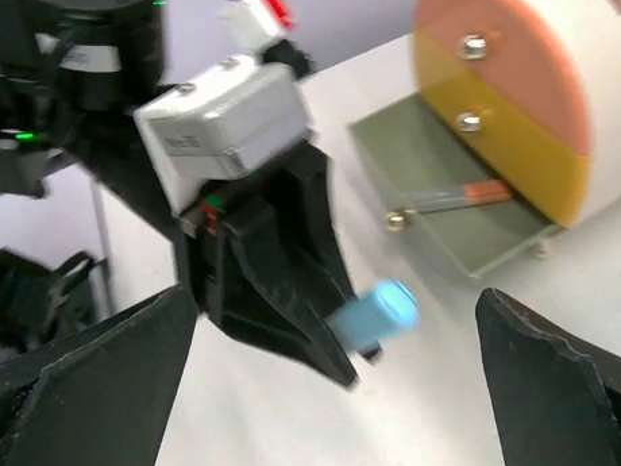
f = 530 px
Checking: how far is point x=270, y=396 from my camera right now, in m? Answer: Estimated at 0.488m.
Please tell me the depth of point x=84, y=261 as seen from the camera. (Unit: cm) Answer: Around 57.0cm.
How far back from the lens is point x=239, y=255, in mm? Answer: 227mm or so.
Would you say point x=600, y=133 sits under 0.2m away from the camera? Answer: No.
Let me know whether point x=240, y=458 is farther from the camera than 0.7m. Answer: No.
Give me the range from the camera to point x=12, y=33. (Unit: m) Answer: The depth is 0.229m.
